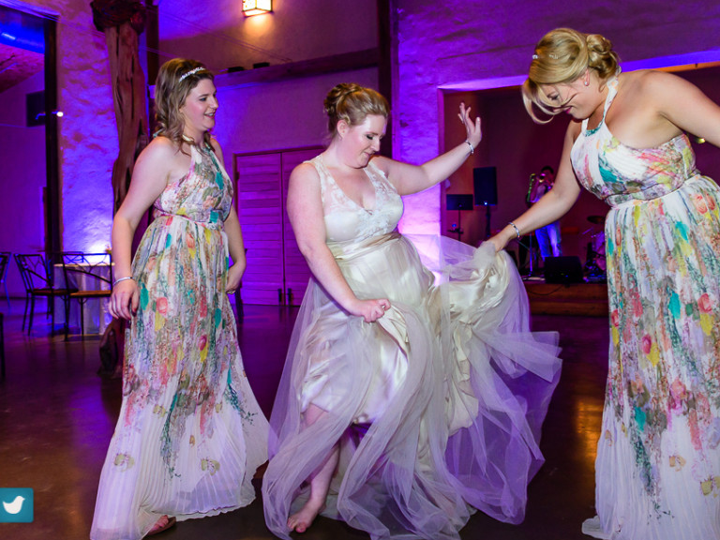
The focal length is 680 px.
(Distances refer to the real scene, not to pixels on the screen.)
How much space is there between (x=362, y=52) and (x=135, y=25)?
4.27 metres

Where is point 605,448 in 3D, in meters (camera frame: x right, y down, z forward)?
(0.79, 0.57, 2.16)

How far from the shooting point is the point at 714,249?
190cm

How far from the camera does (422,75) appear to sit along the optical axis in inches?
358

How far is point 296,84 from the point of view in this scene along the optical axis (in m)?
10.5

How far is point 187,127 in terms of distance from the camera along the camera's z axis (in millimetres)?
2537

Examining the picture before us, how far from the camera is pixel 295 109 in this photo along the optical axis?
10.6m

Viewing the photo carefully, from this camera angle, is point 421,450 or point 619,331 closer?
point 619,331

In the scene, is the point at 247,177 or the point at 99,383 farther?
the point at 247,177

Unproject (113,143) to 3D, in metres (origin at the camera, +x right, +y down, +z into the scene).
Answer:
(-3.27, -1.68, 9.13)

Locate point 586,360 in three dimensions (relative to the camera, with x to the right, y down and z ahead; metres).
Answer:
(1.82, 0.73, 5.41)

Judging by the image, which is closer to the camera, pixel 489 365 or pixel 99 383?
pixel 489 365

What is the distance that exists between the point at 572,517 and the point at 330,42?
9053 mm

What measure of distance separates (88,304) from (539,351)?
683 centimetres

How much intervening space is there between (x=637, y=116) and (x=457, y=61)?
7320 millimetres

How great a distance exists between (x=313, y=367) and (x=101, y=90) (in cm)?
808

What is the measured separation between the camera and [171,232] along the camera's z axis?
2.47 m

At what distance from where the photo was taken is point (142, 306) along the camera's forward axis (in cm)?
244

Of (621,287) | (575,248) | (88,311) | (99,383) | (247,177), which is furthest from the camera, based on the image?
(575,248)

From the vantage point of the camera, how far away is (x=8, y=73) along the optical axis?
13.8m

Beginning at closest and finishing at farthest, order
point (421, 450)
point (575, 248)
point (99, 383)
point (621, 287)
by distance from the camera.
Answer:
point (621, 287)
point (421, 450)
point (99, 383)
point (575, 248)

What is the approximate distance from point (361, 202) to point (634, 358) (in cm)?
105

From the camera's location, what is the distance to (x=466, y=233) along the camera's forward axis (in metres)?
13.3
